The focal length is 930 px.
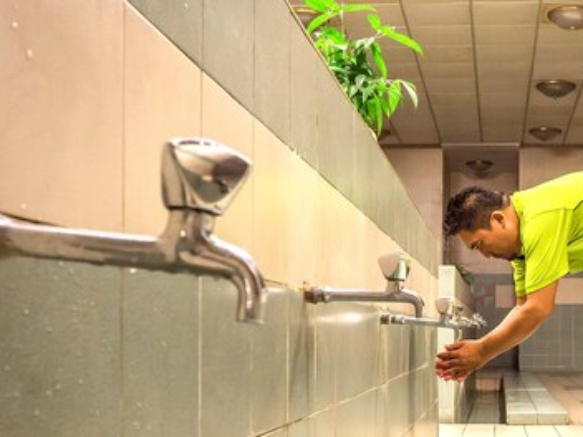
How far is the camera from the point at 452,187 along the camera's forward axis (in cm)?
1698

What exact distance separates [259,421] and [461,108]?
36.7 ft

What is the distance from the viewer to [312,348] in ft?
6.57

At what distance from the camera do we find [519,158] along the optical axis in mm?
15460

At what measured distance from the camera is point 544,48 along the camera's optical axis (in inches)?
372

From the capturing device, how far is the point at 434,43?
9338 mm

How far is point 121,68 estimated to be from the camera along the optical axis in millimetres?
1004

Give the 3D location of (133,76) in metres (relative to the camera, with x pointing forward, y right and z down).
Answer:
(1.03, -0.17, -0.16)

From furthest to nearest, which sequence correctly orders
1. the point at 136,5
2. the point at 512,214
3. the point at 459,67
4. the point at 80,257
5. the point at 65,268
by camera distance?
the point at 459,67 → the point at 512,214 → the point at 136,5 → the point at 65,268 → the point at 80,257

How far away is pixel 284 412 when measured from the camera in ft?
5.73

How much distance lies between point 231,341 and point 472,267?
15202mm

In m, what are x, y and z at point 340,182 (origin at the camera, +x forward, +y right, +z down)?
(2.49, 0.13, -0.09)

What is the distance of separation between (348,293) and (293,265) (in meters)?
0.18

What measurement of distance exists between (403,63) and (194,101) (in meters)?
9.11

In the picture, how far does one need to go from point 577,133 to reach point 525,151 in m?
1.45

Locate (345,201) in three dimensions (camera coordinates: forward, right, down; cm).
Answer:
(256, 15, -5)

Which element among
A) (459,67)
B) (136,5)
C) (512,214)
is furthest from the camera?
(459,67)

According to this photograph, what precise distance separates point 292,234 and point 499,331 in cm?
140

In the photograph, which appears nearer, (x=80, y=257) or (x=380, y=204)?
(x=80, y=257)

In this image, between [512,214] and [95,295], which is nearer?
[95,295]

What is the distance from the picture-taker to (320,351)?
6.90 ft

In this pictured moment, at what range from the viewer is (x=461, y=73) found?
10.5m

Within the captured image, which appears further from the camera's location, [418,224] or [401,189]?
[418,224]
